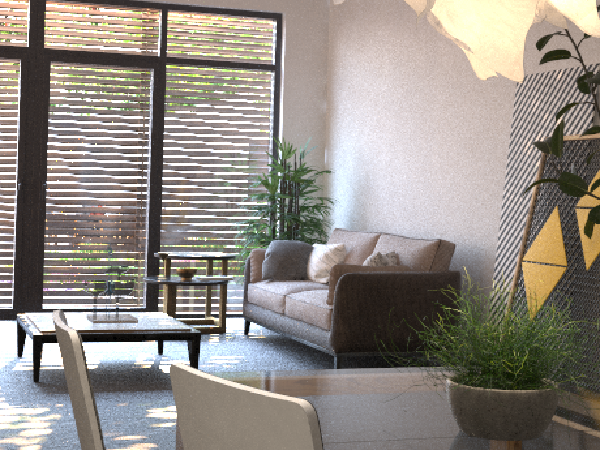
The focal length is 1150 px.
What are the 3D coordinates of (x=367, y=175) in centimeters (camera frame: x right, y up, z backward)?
(59, 43, -1007)

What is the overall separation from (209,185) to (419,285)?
3.65m

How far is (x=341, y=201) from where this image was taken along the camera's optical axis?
35.0 ft

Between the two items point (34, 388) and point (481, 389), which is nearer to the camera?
point (481, 389)

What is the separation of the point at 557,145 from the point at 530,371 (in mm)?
3751

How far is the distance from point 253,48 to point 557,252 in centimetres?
511

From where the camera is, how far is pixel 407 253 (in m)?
8.15

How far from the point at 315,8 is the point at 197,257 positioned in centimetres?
278

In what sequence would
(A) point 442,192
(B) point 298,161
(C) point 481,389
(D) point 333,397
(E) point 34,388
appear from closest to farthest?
(C) point 481,389 → (D) point 333,397 → (E) point 34,388 → (A) point 442,192 → (B) point 298,161

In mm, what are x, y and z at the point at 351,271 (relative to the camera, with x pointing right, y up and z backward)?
(348, -315, -7783)

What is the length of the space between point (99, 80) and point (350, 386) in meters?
8.03

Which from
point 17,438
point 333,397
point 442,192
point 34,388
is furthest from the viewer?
point 442,192

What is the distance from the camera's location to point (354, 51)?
34.2 feet

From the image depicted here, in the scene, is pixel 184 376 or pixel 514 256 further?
pixel 514 256

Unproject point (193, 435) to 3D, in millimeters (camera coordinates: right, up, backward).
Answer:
(-175, -347, -1930)

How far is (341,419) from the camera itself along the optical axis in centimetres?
255

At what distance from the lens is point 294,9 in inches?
431

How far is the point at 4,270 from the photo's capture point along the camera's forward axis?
34.0 feet

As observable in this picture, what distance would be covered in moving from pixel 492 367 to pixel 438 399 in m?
0.47

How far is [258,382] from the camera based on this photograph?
3.00m

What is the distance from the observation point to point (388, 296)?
7.70 meters

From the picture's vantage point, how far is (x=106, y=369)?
767cm

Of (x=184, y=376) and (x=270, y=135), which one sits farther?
(x=270, y=135)
